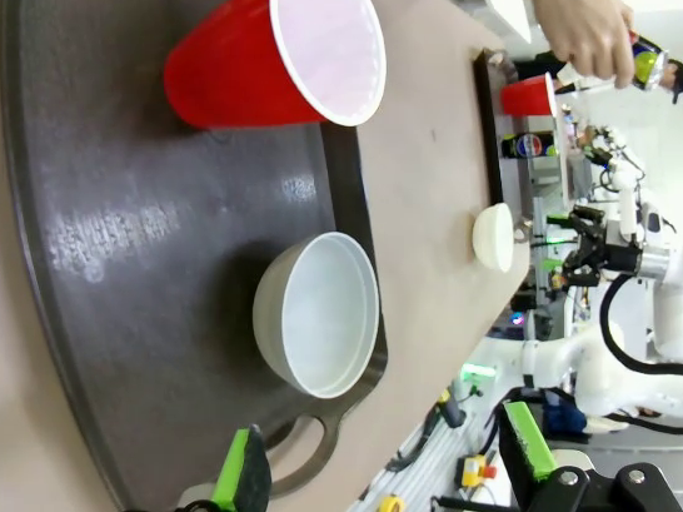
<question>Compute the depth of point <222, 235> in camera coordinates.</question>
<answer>about 11.4 in</answer>
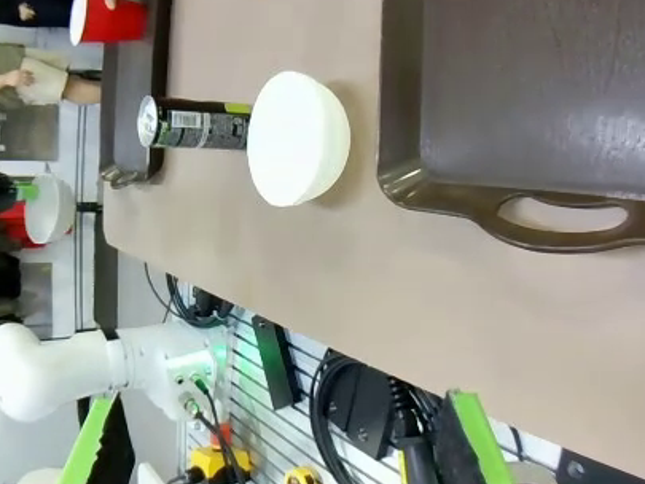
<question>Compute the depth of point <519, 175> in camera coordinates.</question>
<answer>about 13.5 in</answer>
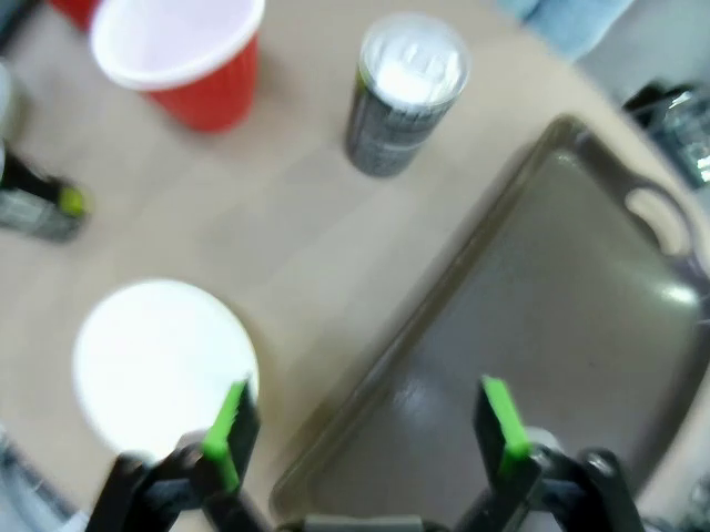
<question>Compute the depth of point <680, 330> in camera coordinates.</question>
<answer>about 11.4 in</answer>
